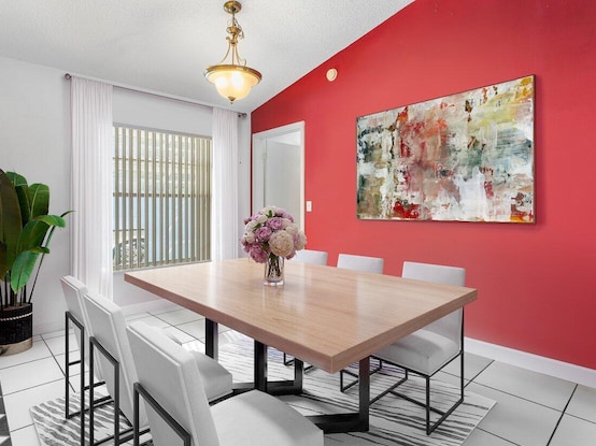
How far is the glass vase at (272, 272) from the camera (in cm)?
209.6
